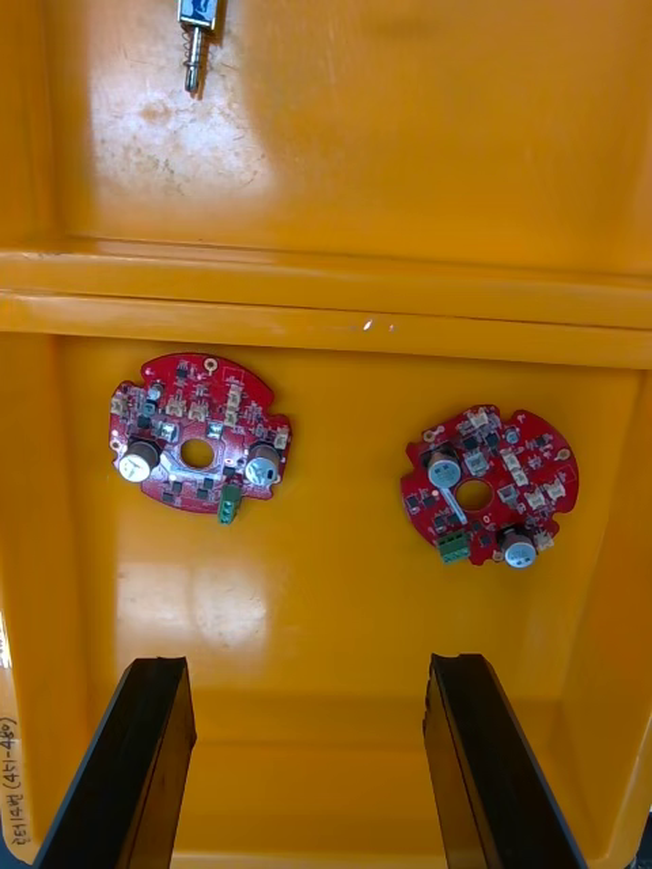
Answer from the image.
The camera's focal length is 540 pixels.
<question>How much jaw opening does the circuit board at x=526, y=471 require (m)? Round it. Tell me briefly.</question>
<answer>In reality, the circuit board at x=526, y=471 is 0.09 m wide.</answer>
